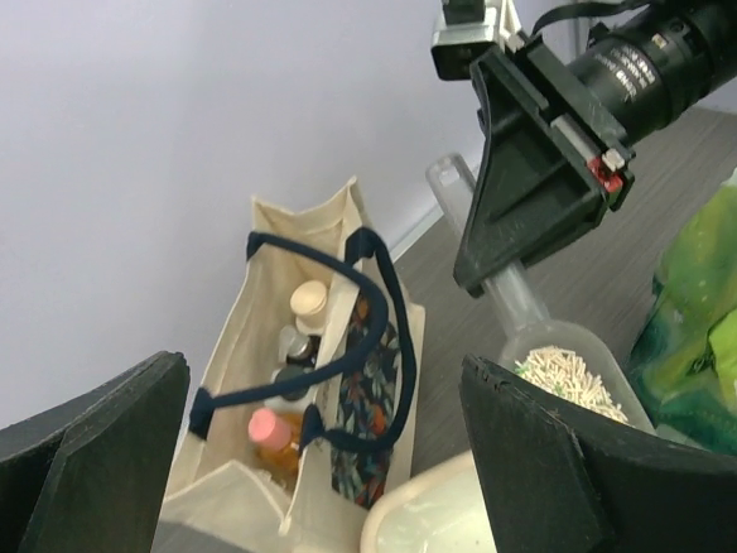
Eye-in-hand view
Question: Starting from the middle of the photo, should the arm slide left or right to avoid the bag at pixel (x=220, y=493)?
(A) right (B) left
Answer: (A) right

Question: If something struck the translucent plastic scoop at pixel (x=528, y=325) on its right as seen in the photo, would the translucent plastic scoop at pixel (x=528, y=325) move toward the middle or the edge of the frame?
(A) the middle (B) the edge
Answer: (A) the middle

